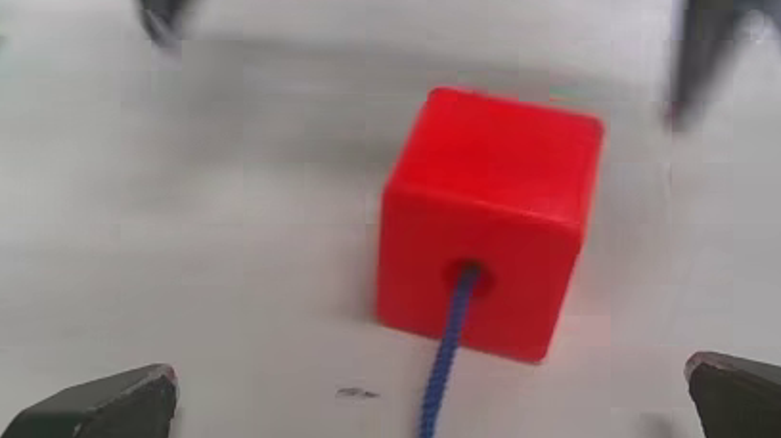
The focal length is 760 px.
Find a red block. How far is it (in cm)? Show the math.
Pixel: (492, 220)
Edges: (381, 195), (582, 245)
Apparent size = sqrt((582 - 381)^2 + (245 - 195)^2) = 207 px
True size ≈ 2.8 cm
Depth = focal length * true size / apparent size = 760 * 2.8 / 207 = 10.3 cm
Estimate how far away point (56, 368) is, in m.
0.115
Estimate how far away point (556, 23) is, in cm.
20.5
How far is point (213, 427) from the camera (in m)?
0.108
